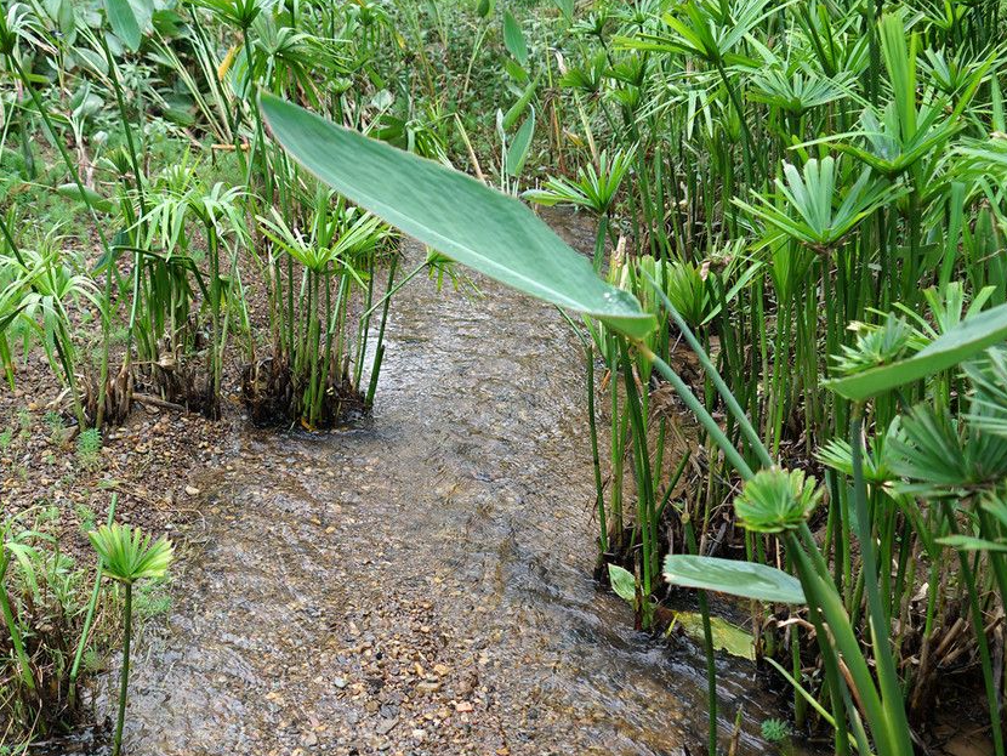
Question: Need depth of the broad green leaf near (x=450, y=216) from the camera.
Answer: 130.2 centimeters.

